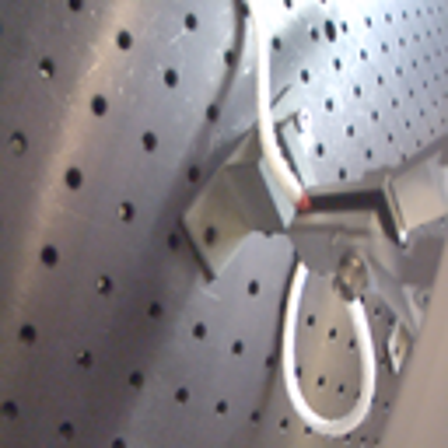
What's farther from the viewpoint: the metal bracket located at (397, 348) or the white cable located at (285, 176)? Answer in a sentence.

The metal bracket lies farther out.

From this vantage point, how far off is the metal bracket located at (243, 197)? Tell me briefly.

Somewhere near 170 mm.

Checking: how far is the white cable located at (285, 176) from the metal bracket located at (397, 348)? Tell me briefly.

Approximately 200 mm.

